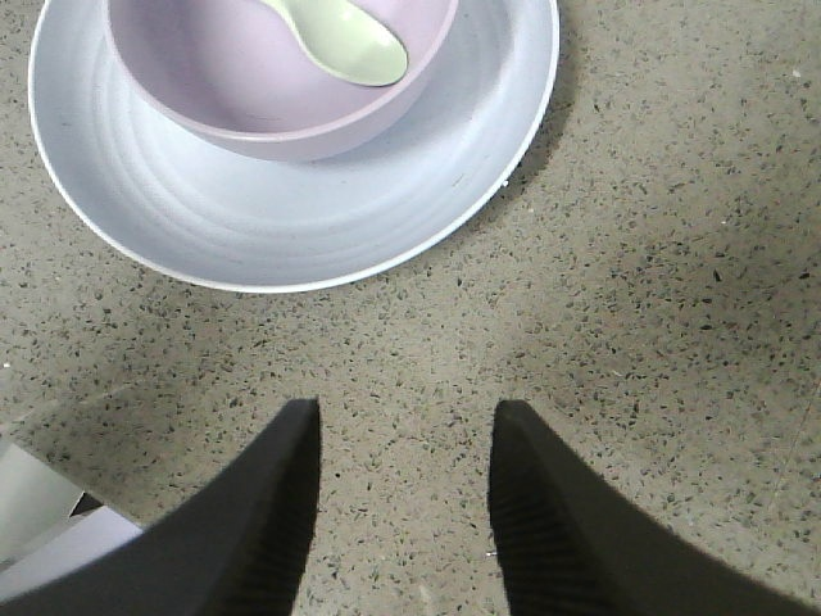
Relative to my fingers, the spoon is on my left.
Measured from the fingertips, the bowl seen at <221, 64> is 22cm away.
The plate lies roughly 17cm from the fingertips.
